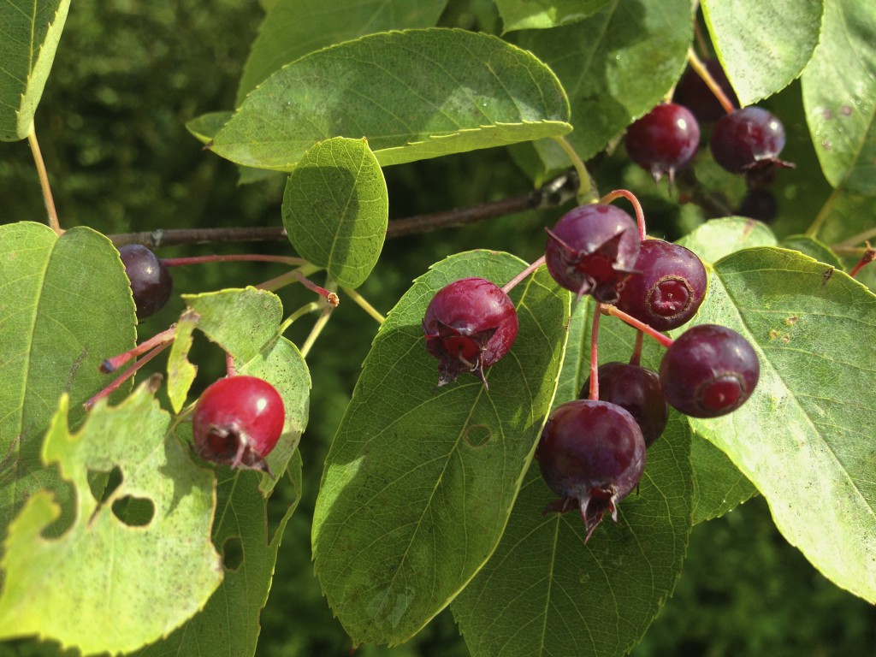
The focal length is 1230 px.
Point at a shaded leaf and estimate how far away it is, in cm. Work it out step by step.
Position in the image: (430, 459)
Endpoints: (354, 643), (519, 262)
Size in the image = sqrt((519 - 354)^2 + (643 - 262)^2) = 415 px
True size: about 4.0 cm
Distance from the camera = focal length * true size / size in the image = 1230 * 4.0 / 415 = 11.9 cm
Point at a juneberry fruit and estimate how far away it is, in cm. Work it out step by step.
Position in the image: (591, 459)
Endpoints: (586, 541), (593, 401)
Size in the image = sqrt((593 - 586)^2 + (541 - 401)^2) = 140 px
True size: about 1.3 cm
Distance from the camera = focal length * true size / size in the image = 1230 * 1.3 / 140 = 11.4 cm
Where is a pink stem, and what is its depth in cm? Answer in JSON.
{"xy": [594, 354], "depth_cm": 11.9}
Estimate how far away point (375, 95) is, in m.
0.129
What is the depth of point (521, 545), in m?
0.125
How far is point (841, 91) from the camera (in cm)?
14.9
